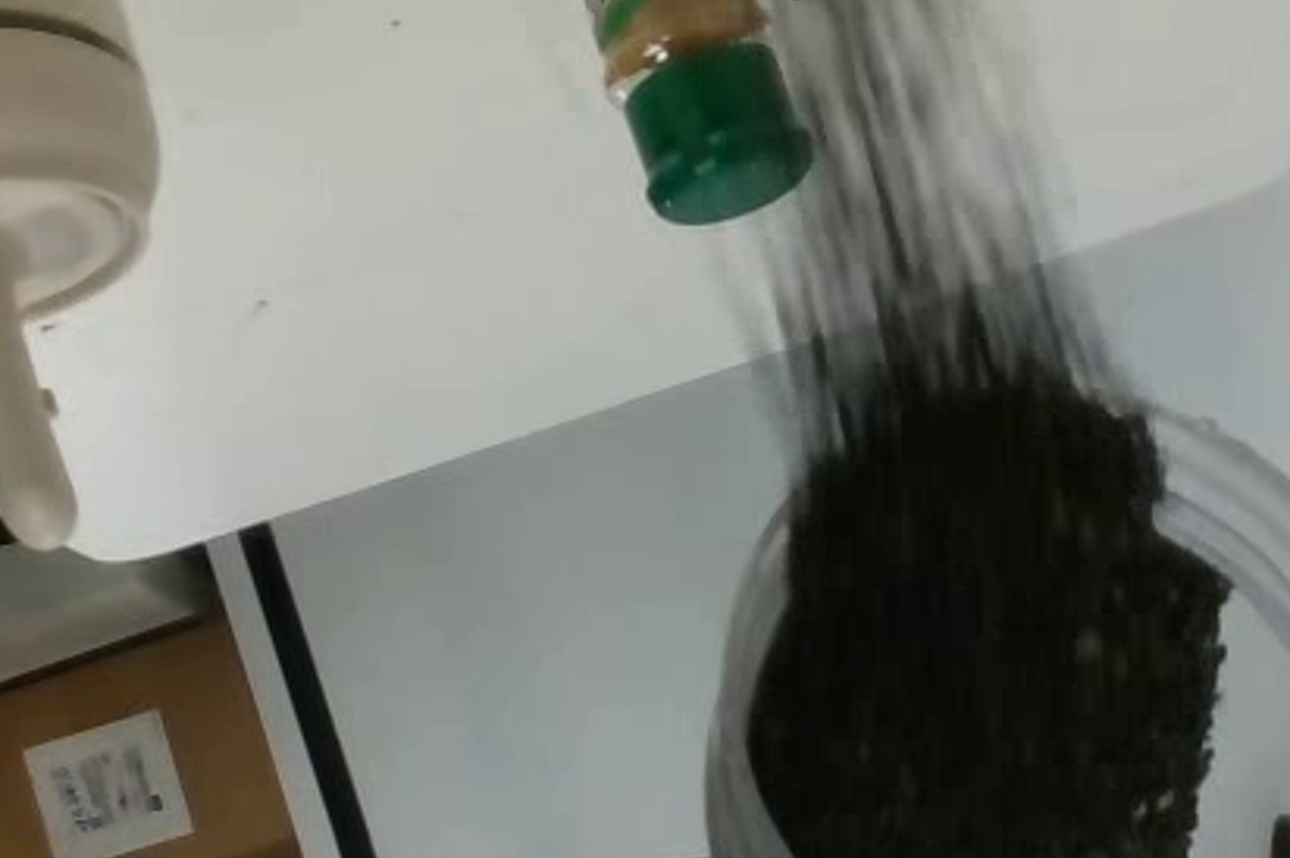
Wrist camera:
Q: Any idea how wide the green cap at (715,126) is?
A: about 1.2 inches
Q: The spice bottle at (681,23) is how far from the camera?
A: about 15.1 inches
